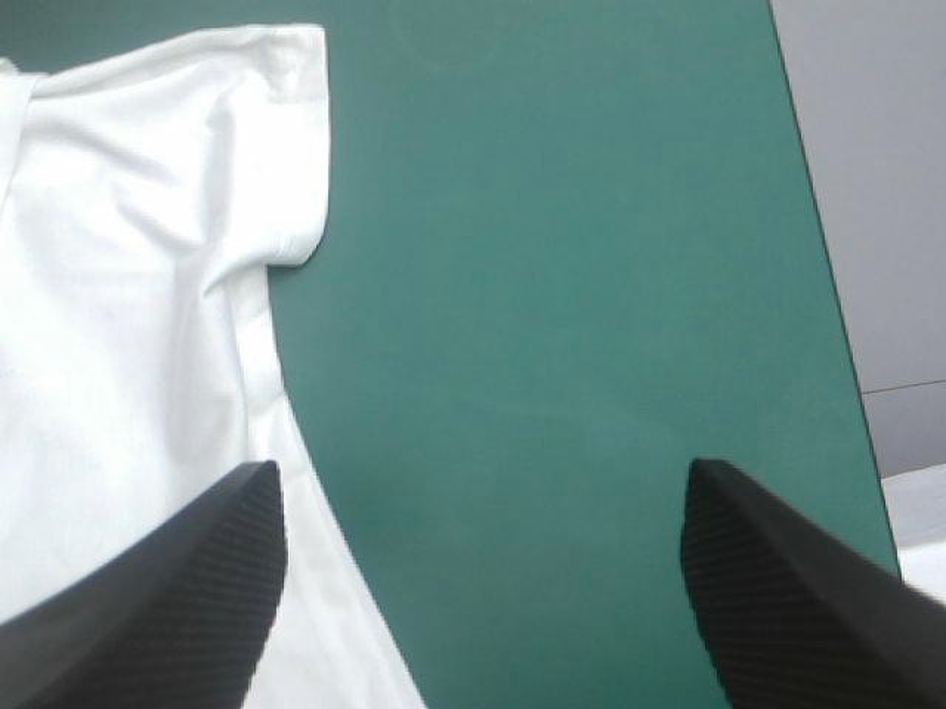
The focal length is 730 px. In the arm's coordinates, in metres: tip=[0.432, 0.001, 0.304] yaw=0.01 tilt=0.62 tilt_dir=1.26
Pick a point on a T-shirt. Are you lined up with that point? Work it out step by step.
T-shirt: at (150, 251)
Where the gripper would land, going straight down: (362, 492)
Error right in the picture ≈ -0.102 m
Error up in the picture ≈ 0.106 m
Picture right, in the arm's axes = (cos(yaw), sin(yaw)) = (cos(0.01), sin(0.01)) = (1.000, 0.010)
Picture up, in the arm's axes = (-sin(yaw), cos(yaw)) = (-0.010, 1.000)
Move = error right · picture right + error up · picture up = -0.102 · (1.000, 0.010) + 0.106 · (-0.010, 1.000) = (-0.103, 0.105) m
Target = tip + move = (0.432, 0.001) + (-0.103, 0.105) = (0.329, 0.106) m
Length of the move = √((-0.103)² + 0.105²) = 0.147 m
Lined up (within 0.02 m)? 0.147 ≥ 0.02, so no
